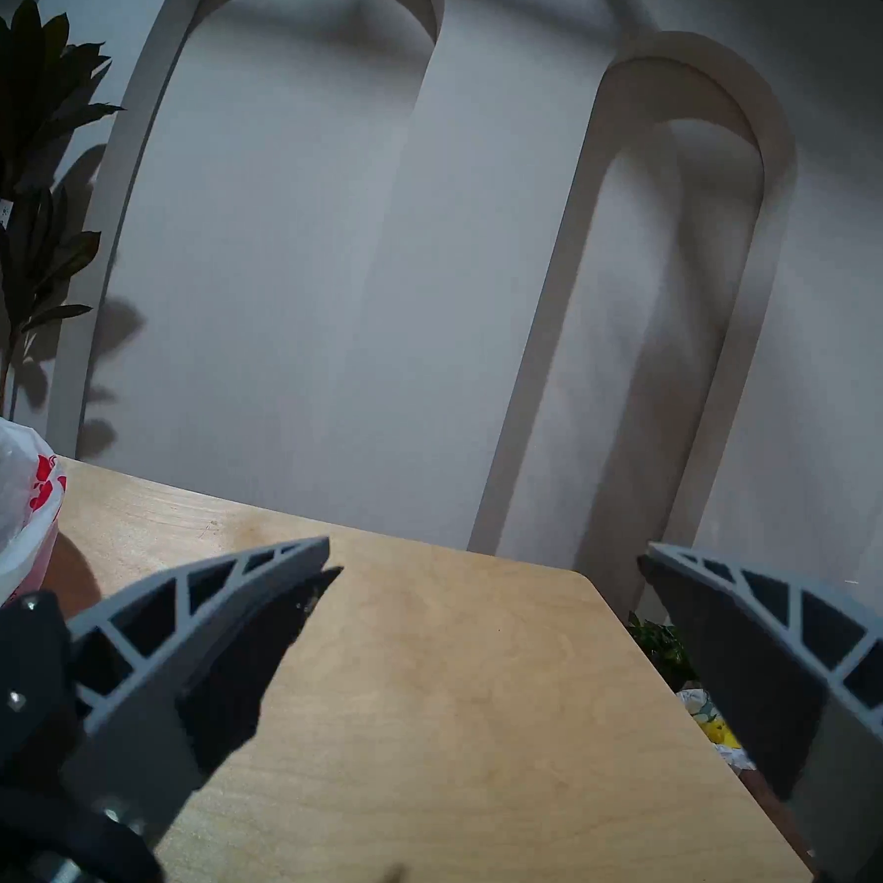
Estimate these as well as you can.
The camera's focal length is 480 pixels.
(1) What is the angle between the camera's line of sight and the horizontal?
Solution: 12°
